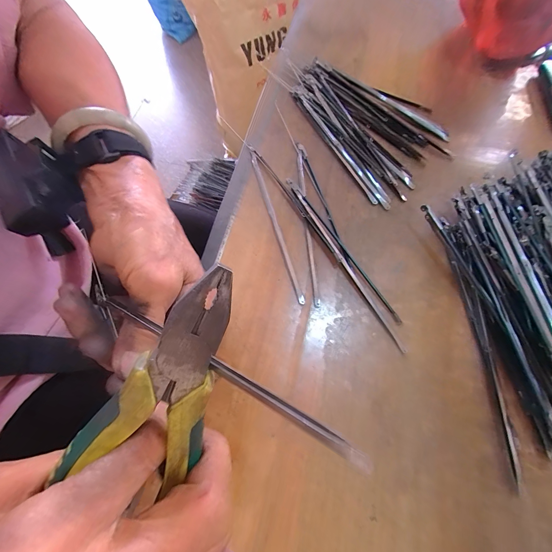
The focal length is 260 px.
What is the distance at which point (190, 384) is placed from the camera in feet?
0.344

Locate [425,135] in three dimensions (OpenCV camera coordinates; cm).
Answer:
(17.4, -16.3, 30.7)

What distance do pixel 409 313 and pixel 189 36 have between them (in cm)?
175.6

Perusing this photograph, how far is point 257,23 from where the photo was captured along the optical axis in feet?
2.200

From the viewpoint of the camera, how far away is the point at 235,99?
0.760 m

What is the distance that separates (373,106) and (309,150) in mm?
99

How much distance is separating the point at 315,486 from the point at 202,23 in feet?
3.006

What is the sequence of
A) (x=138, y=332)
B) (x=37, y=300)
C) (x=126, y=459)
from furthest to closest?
(x=37, y=300)
(x=138, y=332)
(x=126, y=459)

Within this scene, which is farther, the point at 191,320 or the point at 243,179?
the point at 243,179

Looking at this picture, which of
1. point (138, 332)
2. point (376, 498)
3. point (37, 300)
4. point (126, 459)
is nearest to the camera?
point (126, 459)

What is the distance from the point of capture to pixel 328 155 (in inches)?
11.60

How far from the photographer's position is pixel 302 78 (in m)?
0.335

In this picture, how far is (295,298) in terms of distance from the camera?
23.0 cm

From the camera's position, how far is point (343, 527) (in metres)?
0.171

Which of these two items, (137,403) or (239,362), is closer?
(137,403)

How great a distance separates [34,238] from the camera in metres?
0.242

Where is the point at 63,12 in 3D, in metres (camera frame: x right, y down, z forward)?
(-0.173, -0.215, 0.215)

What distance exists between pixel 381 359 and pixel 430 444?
6.5cm

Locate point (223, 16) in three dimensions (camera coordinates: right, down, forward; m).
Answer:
(-0.119, -0.589, 0.600)

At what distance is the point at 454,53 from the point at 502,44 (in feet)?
0.189

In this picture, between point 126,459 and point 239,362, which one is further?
point 239,362

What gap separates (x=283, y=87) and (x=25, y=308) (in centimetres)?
36.5

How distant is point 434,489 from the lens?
0.180 meters
